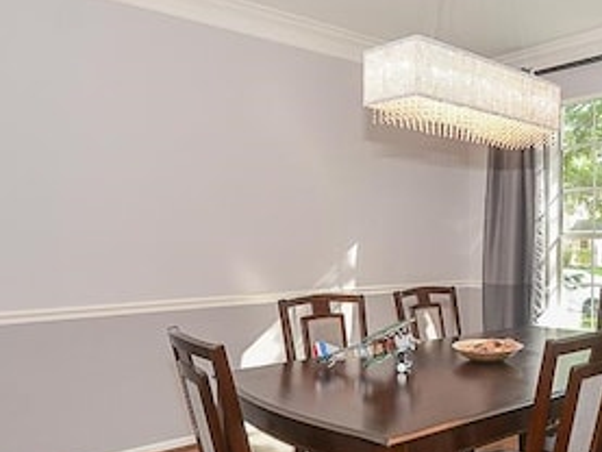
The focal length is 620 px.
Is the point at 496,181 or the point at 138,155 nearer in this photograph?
the point at 138,155

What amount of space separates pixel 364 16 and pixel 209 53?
1004mm

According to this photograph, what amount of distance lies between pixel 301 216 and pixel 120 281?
1203mm

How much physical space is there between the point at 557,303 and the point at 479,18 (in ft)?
7.20

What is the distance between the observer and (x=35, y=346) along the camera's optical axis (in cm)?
357

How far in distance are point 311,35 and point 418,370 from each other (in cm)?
275

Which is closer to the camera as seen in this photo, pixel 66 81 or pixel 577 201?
pixel 66 81

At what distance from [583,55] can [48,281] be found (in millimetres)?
3678

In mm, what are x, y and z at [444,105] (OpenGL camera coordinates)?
(586, 489, -2467)

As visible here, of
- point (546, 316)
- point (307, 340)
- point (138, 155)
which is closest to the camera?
point (307, 340)

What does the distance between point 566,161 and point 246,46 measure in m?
2.45

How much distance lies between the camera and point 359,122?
15.2 ft

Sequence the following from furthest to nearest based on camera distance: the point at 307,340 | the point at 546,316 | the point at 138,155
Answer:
the point at 546,316 → the point at 138,155 → the point at 307,340

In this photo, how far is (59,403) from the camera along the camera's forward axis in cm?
362

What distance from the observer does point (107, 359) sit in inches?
148

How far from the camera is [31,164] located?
11.7ft

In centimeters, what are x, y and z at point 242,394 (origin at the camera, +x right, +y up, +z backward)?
(-18, -57, -219)

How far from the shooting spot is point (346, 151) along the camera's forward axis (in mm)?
4577

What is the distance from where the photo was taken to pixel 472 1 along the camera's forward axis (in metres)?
3.77

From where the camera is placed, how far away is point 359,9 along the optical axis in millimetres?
4043

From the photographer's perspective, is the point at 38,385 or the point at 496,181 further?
the point at 496,181

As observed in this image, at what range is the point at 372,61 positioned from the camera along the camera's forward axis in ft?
8.37

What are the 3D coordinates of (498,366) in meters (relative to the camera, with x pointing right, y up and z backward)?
(0.80, -0.57, -2.40)
